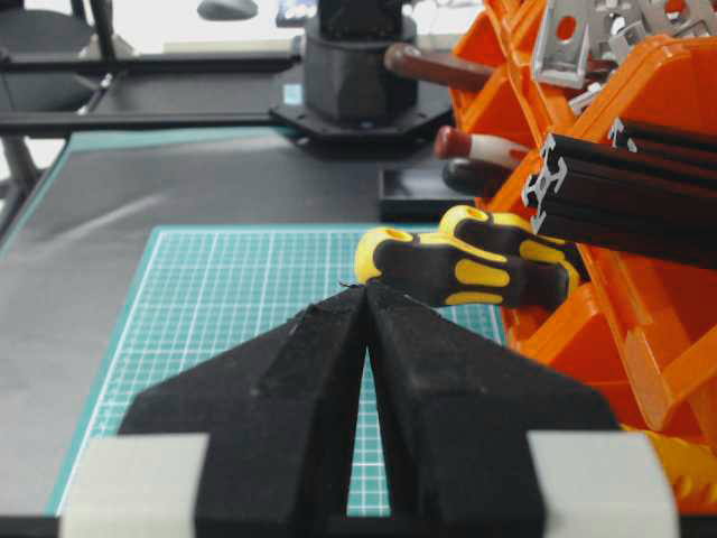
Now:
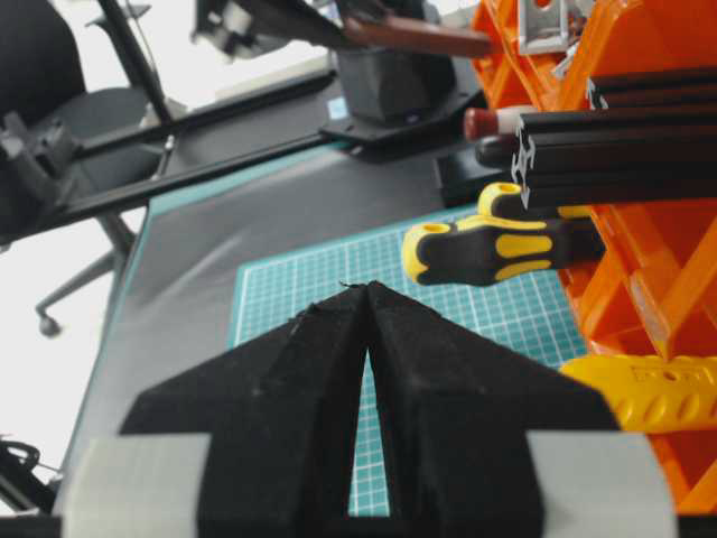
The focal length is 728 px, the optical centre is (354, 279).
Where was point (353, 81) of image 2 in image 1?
[317, 71]
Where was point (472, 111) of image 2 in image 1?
[447, 129]
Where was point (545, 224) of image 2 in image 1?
[505, 259]
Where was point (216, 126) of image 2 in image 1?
[161, 77]
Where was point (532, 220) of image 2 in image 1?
[494, 252]
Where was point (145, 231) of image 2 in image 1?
[58, 165]
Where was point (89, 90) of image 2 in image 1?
[27, 7]
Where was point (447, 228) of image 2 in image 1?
[410, 238]
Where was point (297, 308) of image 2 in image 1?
[207, 285]
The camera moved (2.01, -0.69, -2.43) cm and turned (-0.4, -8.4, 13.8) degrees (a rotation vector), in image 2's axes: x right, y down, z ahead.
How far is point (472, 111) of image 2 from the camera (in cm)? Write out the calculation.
In image 1: (447, 129)
Lens distortion: small
Corrected for the turn = (447, 129) rotated by (0.4, 8.4, -13.8) degrees = (517, 88)
Disparity in x = 517 - 472 = 45 px
Pixels from centre = 517 - 354 = 163 px
Depth = (focal length * move right - pixels from centre * move ahead) / disparity = (728 * 2.01 - 163 * (-2.43)) / 45 = (1463.28 - (-396.09)) / 45 = 1859.37 / 45 = 41.3 cm
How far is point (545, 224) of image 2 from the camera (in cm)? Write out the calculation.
In image 1: (505, 259)
Lens distortion: small
Corrected for the turn = (505, 259) rotated by (0.4, 8.4, -13.8) degrees = (609, 203)
Disparity in x = 609 - 545 = 64 px
Pixels from centre = 609 - 354 = 255 px
Depth = (focal length * move right - pixels from centre * move ahead) / disparity = (728 * 2.01 - 255 * (-2.43)) / 64 = (1463.28 - (-619.65)) / 64 = 2082.93 / 64 = 32.5 cm
